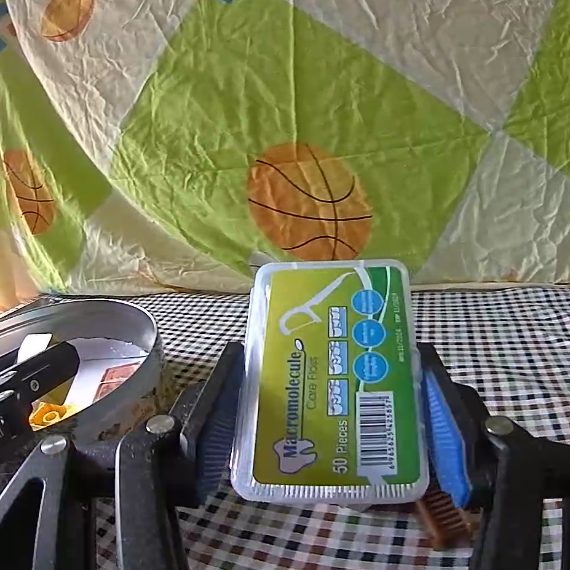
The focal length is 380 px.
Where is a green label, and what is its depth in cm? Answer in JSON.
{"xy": [338, 386], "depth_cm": 9.6}
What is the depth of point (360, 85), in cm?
41.6
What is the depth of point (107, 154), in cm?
48.3
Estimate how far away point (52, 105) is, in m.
0.485
